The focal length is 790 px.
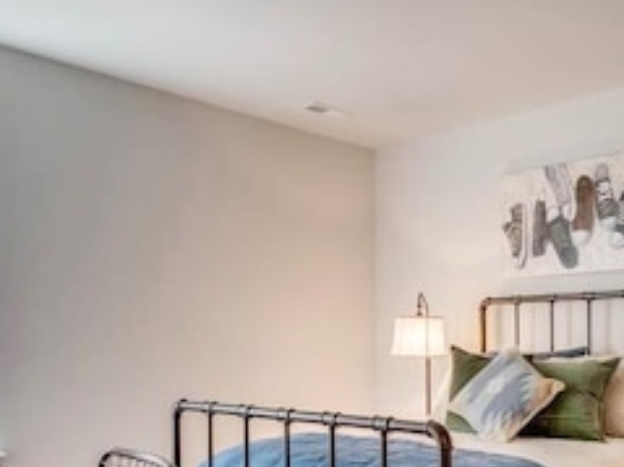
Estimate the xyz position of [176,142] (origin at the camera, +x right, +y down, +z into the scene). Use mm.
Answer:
(-648, -428, 4198)

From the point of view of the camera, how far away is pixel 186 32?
343cm

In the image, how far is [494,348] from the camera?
427 centimetres

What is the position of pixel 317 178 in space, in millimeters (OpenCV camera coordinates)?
(57, -303, 4805)

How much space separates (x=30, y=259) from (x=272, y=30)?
4.67 ft

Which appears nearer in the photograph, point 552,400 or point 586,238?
point 552,400

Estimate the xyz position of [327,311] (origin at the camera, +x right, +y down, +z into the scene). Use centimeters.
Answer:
(11, 48, 474)

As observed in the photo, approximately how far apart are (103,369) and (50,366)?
9.4 inches

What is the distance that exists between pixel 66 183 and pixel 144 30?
81 cm

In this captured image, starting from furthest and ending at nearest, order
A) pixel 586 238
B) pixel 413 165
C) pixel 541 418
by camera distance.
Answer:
pixel 413 165 → pixel 586 238 → pixel 541 418

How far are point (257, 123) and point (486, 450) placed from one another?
238 centimetres

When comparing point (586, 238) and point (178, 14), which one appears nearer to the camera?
point (178, 14)

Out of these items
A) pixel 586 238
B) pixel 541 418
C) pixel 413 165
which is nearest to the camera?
pixel 541 418

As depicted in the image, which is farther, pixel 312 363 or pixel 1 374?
pixel 312 363

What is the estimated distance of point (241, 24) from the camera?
3.32 m

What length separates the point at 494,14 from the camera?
3.13m

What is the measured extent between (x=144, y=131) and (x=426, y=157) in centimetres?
168

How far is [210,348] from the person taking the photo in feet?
13.7

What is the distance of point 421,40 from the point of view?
11.2 feet

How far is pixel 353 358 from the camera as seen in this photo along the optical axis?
4849 millimetres

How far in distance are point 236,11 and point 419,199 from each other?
199 centimetres

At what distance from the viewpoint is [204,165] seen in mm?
4292

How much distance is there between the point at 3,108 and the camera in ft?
12.0
